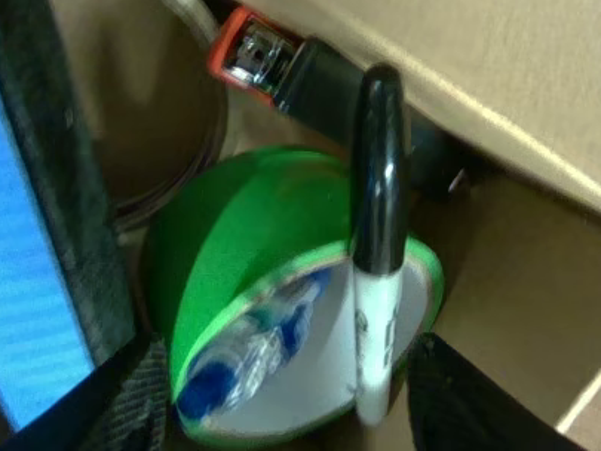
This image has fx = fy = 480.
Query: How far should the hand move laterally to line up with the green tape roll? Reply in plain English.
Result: It comes to 1.0cm left.
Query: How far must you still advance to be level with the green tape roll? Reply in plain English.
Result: The green tape roll: 3.8cm.
